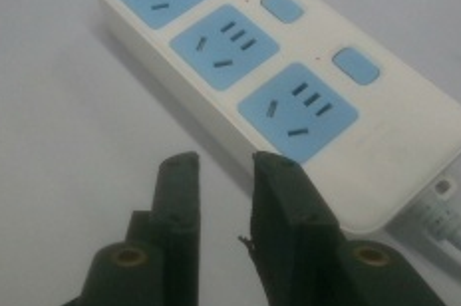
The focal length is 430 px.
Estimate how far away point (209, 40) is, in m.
0.182
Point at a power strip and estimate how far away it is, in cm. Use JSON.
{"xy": [299, 92], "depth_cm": 16.9}
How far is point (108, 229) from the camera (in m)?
0.181
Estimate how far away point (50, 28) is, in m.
0.229
